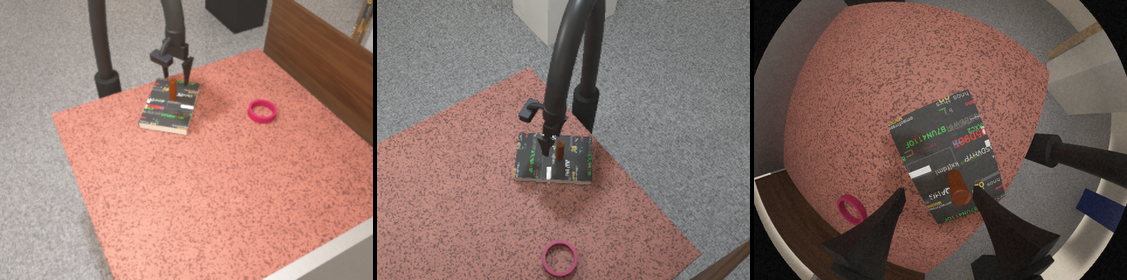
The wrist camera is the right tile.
Question: distance camera point (867, 125)
Options: 460 mm | 230 mm
Answer: 230 mm

Question: Next, the distance between the cylinder @ (958, 188) and point (845, 148).
Options: 137 mm | 269 mm
Answer: 269 mm

Question: I need to know if the book @ (946, 149) is closer than 100 mm to the camera.
Options: No | Yes
Answer: No

Question: How far is point (926, 65) to the book @ (946, 149)?
Options: 347 mm | 90 mm | 681 mm | 177 mm
Answer: 177 mm

Question: Does point (952, 250) sit beyond the 100 mm mark from the camera?
Options: Yes | No
Answer: Yes

Question: What is the distance between the camera and point (1012, 61)?
Options: 43 mm | 74 mm | 221 mm | 128 mm
Answer: 221 mm

